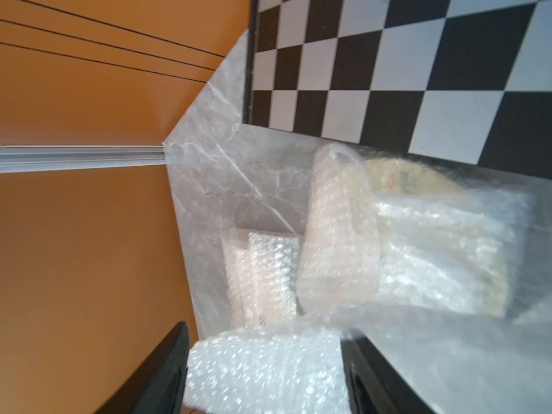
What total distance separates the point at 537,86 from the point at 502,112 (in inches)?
0.57

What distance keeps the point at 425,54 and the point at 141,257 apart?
69.2 cm

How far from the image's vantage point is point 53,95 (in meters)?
0.36

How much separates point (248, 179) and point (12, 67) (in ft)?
1.14

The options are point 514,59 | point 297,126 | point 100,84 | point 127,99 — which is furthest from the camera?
point 127,99

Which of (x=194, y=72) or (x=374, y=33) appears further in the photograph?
(x=194, y=72)

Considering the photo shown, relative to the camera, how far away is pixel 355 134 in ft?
0.60

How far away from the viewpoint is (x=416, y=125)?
153 mm

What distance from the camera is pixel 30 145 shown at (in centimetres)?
48.3

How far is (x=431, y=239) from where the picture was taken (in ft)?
0.52

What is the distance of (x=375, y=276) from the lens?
19.2 cm

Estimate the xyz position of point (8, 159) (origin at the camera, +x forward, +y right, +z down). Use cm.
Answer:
(47.6, -58.2, -9.6)

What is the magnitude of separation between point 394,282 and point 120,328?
0.66 m

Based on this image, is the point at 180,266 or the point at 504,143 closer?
the point at 504,143

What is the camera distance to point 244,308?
0.34 metres

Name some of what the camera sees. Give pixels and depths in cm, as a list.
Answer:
- cream plate (417, 179): 16.6 cm

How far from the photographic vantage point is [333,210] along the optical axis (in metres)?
0.21

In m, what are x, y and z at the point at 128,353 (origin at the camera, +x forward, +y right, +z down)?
(0.569, -0.370, 0.341)
